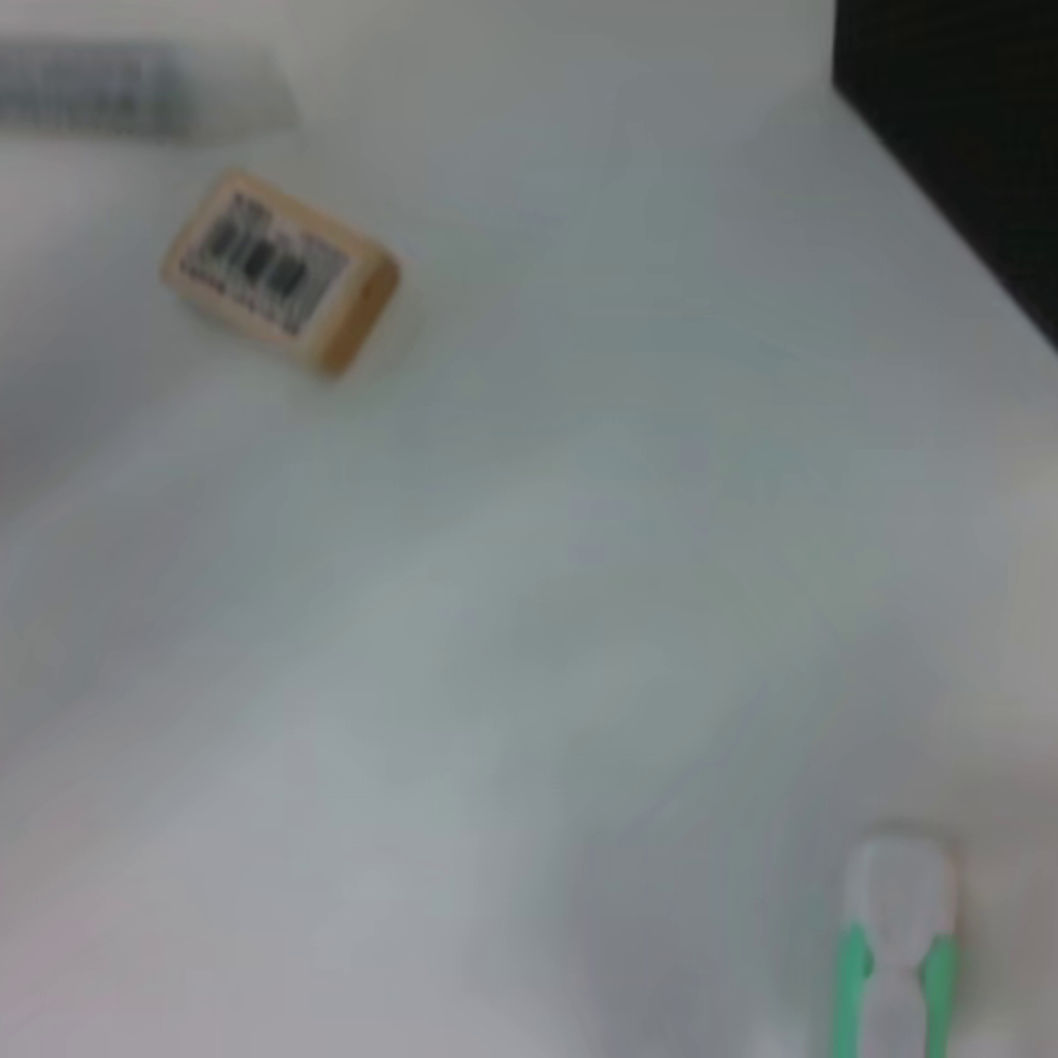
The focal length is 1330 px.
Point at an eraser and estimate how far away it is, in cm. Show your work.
Position in the image: (287, 274)
Endpoints: (189, 222), (376, 322)
Size in pixels = sqrt((376 - 189)^2 + (322 - 222)^2) = 212 px
Physical size ≈ 3.4 cm
Distance from the camera = focal length * physical size / size in pixels = 1330 * 3.4 / 212 = 21.3 cm
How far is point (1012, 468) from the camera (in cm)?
20.4
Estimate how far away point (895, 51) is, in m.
0.187
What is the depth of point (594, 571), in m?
0.210
